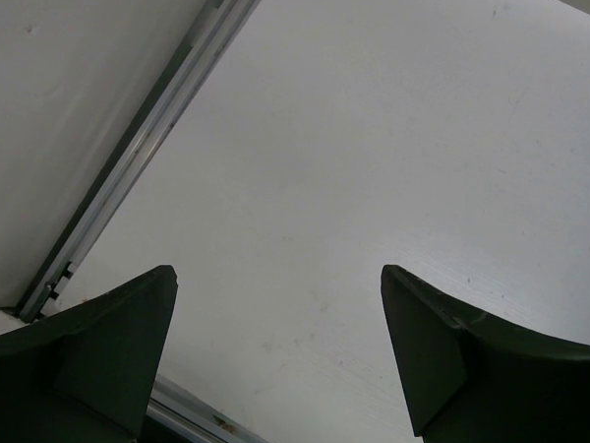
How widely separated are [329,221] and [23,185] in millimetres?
355

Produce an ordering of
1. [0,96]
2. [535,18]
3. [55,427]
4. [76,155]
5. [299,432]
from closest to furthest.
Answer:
1. [55,427]
2. [0,96]
3. [299,432]
4. [76,155]
5. [535,18]

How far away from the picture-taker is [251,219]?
18.71 inches

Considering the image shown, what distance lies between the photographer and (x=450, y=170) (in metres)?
0.492

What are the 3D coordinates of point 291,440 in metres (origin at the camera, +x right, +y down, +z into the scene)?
(-0.004, 0.244, 0.421)

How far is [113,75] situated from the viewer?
18.79 inches

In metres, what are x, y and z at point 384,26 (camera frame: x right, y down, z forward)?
(0.124, -0.270, 0.536)

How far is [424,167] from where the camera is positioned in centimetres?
49.2

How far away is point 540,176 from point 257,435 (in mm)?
469

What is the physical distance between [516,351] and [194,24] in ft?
1.994

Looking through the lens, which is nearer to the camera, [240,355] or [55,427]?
[55,427]

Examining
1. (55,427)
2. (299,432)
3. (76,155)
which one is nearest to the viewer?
(55,427)

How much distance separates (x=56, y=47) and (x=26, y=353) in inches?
16.67

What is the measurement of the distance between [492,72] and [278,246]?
372mm

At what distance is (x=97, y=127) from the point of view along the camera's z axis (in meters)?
0.496

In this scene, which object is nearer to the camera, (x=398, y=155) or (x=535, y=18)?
(x=398, y=155)

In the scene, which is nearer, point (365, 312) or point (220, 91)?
point (365, 312)

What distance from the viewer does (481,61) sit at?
0.526 metres

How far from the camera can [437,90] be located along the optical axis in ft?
1.693

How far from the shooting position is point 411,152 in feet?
1.628

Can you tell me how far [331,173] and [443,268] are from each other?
0.588 feet

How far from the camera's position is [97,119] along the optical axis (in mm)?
489

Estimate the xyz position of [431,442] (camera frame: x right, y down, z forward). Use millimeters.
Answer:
(35, 57, 98)
